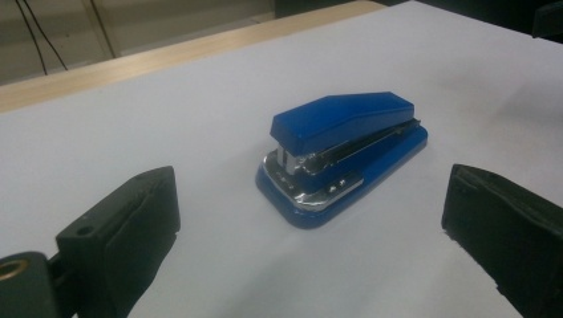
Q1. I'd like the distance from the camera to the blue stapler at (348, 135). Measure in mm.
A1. About 166 mm.

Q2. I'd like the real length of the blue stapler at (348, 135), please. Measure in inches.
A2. About 4.5 in.

